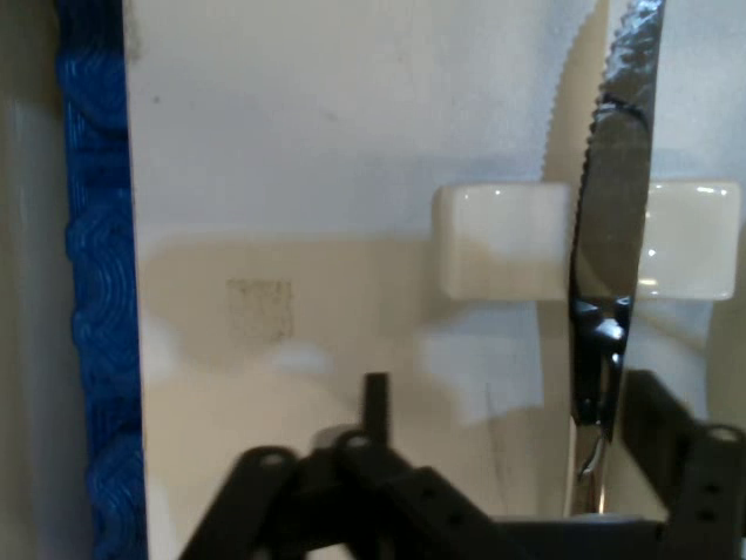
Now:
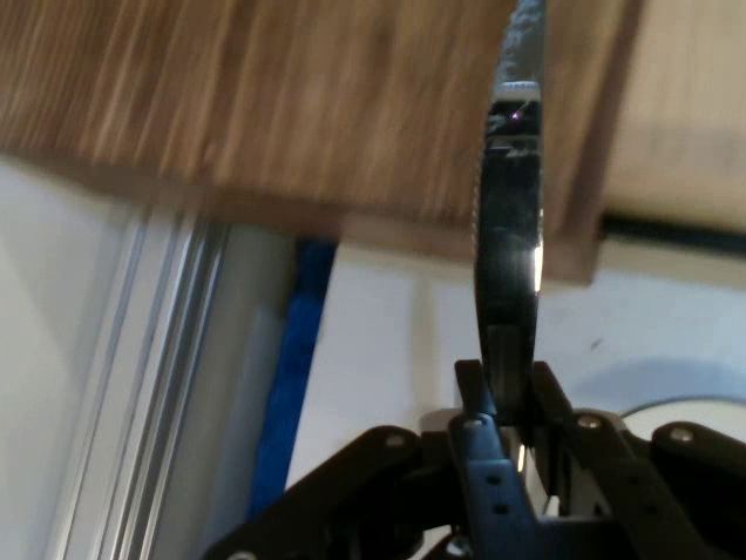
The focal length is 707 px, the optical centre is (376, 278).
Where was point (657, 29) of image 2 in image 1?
out of view
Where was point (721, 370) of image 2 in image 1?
out of view
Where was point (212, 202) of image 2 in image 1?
out of view
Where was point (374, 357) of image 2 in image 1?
[278, 75]
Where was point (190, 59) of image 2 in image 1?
out of view
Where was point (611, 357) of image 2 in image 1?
out of view
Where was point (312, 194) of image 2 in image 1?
out of view
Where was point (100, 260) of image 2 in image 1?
out of view
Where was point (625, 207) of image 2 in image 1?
out of view
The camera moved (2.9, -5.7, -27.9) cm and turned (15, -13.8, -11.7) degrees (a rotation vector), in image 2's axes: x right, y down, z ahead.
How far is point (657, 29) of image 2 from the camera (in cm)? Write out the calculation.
Same point in image 1: out of view, so can't triangulate
Depth by eye ≈ 35.2 cm
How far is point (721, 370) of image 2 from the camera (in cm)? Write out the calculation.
Same point in image 1: out of view, so can't triangulate
Depth by eye ≈ 42.5 cm
